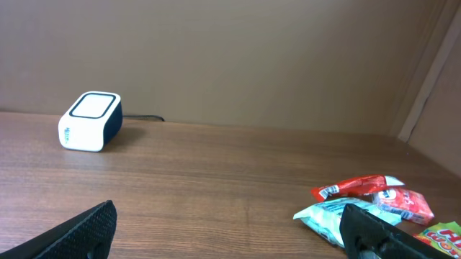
Depth reading at the scanner in centimetres? A rough figure will do. Reply in plain English.
Roughly 45 centimeters.
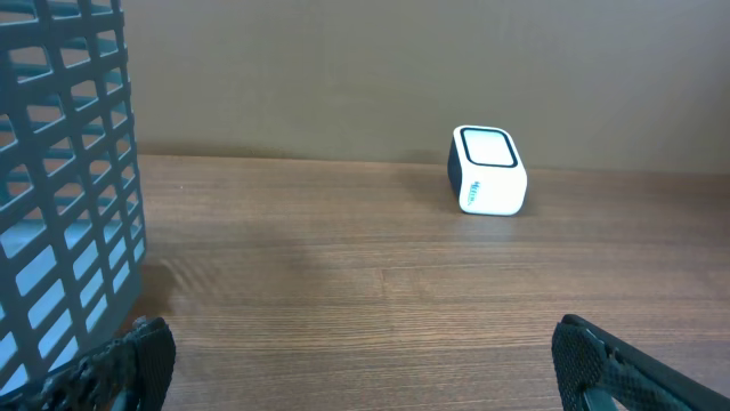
Depth reading at the scanner in centimetres? A rough figure will do. Reply in plain English.
Roughly 48 centimeters.
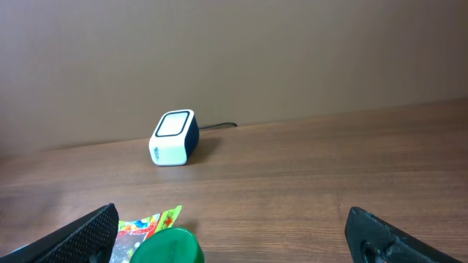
Depth reading at the tub near (x=170, y=248) in centimetres? A rough figure will do. Reply in plain English.
Roughly 22 centimeters.
